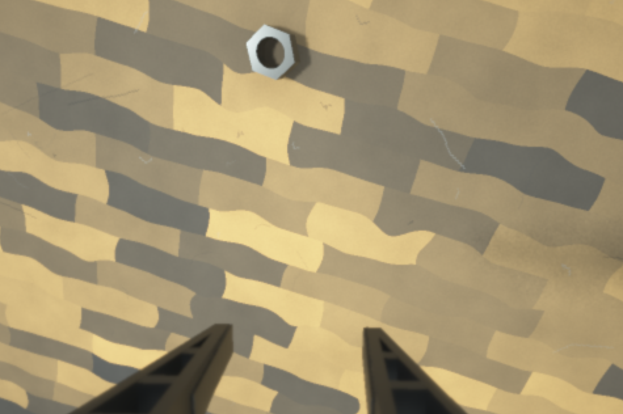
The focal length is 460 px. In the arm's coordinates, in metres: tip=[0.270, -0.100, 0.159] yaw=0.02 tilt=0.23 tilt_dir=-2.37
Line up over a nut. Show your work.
Nut: pixel (259, 51)
Spot straight below the gripper: (362, 194)
Offset right in the image ≈ -0.047 m
Offset up in the image ≈ 0.063 m
Image right, in the arm's axes = (cos(yaw), sin(yaw)) = (cos(0.02), sin(0.02)) = (1.000, 0.020)
Image up, in the arm's axes = (-sin(yaw), cos(yaw)) = (-0.020, 1.000)
Move = offset right × image right + offset up × image up = -0.047 × (1.000, 0.020) + 0.063 × (-0.020, 1.000) = (-0.048, 0.062) m
New position = tip + move = (0.270, -0.100) + (-0.048, 0.062) = (0.222, -0.038) m
Length of the move = √((-0.048)² + 0.062²) = 0.078 m
Lined up before moving (within 0.02 m)? 0.078 ≥ 0.02, so no
